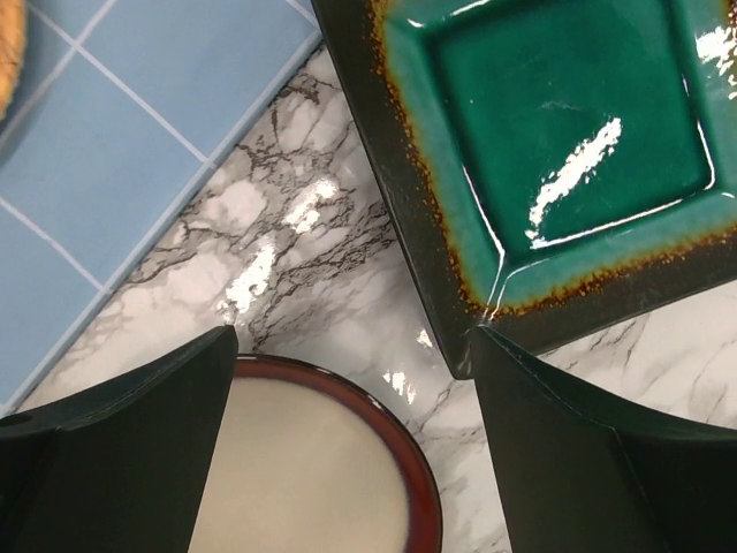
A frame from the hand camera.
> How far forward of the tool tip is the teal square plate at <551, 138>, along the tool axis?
0.112 metres more.
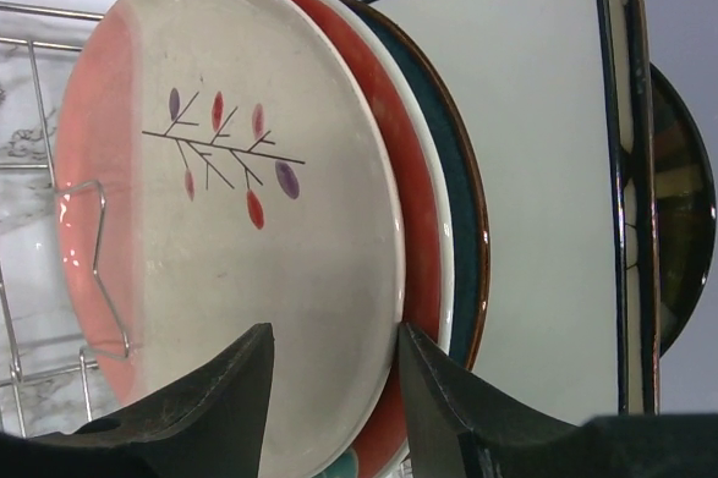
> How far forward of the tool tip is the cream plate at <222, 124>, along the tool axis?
0.076 metres more.
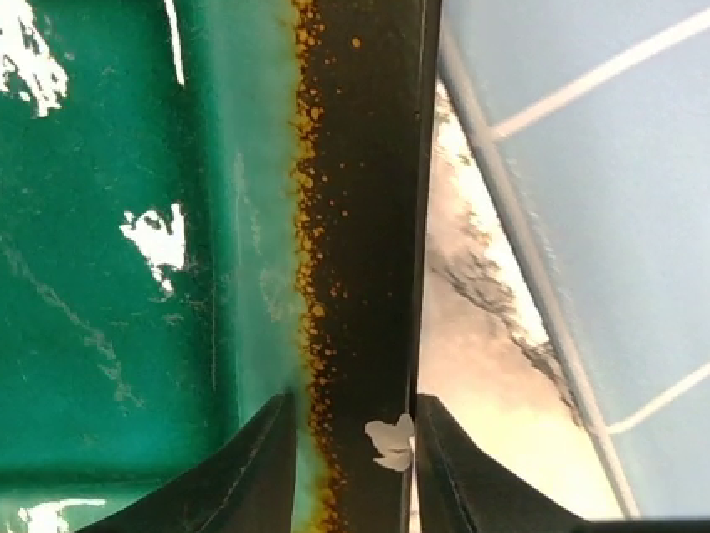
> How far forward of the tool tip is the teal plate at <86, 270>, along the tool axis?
0.018 metres more.
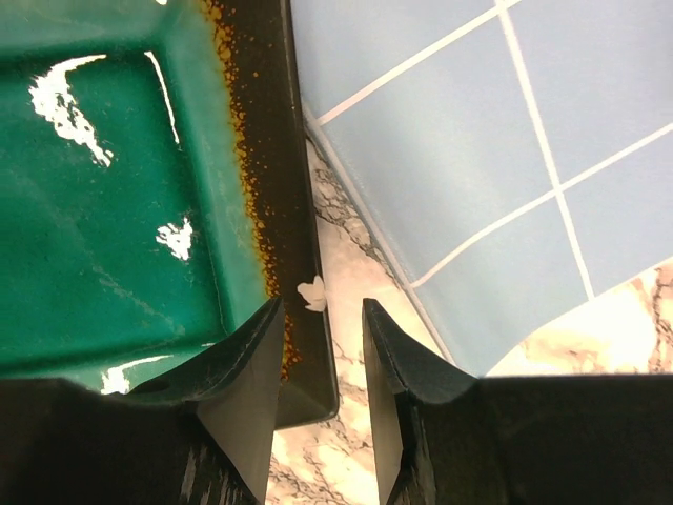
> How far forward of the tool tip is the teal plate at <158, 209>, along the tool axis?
0.035 metres more.
